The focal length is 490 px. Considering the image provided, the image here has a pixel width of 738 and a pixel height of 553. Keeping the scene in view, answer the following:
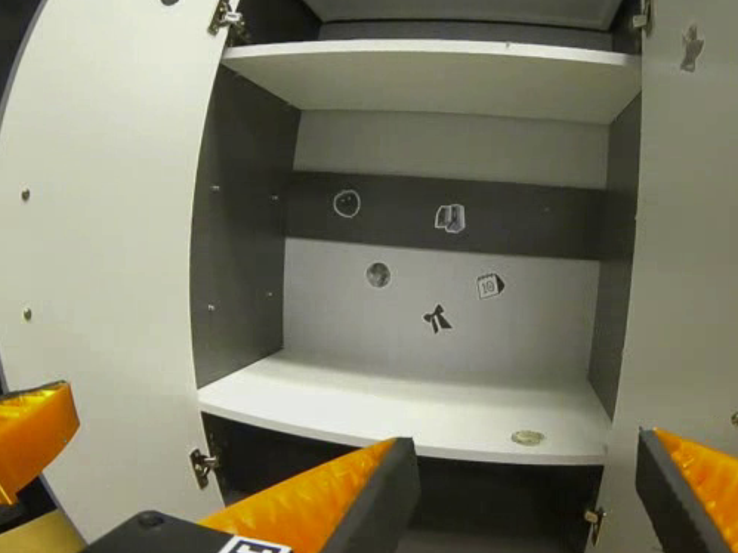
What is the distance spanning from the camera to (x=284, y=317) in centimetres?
80.2

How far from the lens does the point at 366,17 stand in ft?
2.161

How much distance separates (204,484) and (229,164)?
1.465 ft

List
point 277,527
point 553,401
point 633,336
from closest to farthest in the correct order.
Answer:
point 277,527, point 633,336, point 553,401

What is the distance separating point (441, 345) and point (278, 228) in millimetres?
330

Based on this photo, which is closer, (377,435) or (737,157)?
(737,157)

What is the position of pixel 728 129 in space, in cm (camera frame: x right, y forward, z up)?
(19.5, 19.4, 9.2)

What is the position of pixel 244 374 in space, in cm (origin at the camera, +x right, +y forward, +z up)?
(-18.3, 64.6, -15.6)

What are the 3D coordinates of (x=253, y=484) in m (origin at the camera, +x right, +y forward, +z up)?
(-0.202, 0.658, -0.358)

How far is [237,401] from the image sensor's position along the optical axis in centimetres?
54.1

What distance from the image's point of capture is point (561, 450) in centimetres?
42.2

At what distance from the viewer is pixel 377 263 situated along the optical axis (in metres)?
0.747

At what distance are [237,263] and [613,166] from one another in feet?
1.796

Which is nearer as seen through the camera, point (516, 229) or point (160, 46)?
point (160, 46)

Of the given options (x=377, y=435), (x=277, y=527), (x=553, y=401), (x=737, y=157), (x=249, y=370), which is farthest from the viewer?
(x=249, y=370)

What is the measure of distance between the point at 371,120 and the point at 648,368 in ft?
1.947

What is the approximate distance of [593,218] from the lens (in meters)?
0.644

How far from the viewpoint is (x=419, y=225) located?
2.365 ft

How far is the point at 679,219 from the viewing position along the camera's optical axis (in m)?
0.271

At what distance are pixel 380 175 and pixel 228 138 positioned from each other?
0.264 m

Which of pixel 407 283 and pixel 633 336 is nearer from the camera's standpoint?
pixel 633 336

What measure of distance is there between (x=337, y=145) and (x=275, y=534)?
714mm

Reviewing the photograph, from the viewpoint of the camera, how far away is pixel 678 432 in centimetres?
24.5
